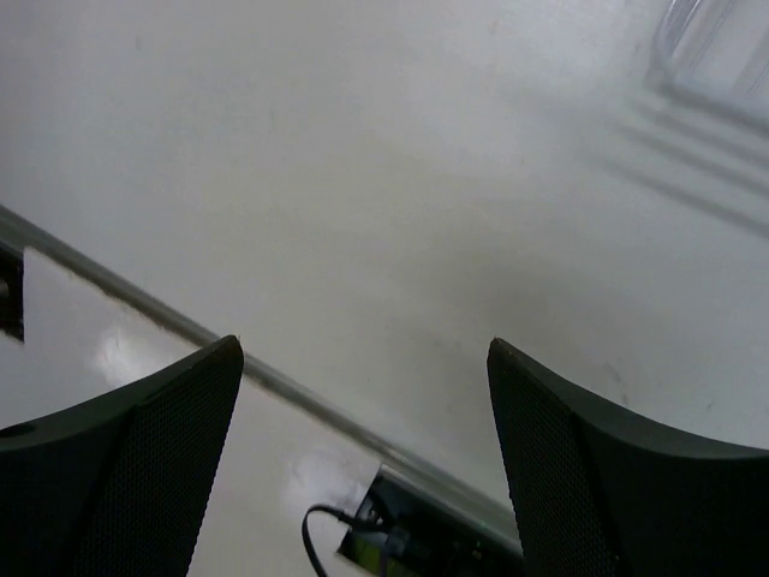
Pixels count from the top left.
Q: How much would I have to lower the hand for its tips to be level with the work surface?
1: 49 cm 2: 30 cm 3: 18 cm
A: 3: 18 cm
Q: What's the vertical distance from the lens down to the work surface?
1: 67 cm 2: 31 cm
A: 2: 31 cm
